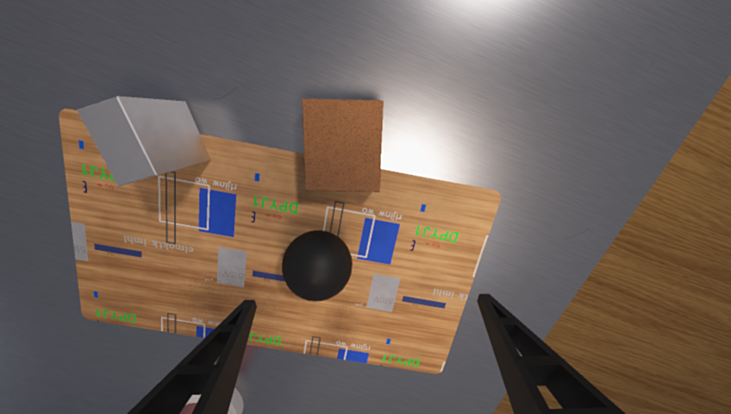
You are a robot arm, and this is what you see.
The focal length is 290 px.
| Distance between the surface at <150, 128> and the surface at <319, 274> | 0.17 metres |
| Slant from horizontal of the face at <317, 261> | 35° |
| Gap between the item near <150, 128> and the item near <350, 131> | 0.10 metres |
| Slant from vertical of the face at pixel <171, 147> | 0° |
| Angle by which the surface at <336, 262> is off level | 50° |
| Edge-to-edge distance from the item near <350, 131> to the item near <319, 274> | 0.04 metres |
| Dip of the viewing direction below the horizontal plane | 73° |
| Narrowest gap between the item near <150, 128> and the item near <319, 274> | 0.11 metres |
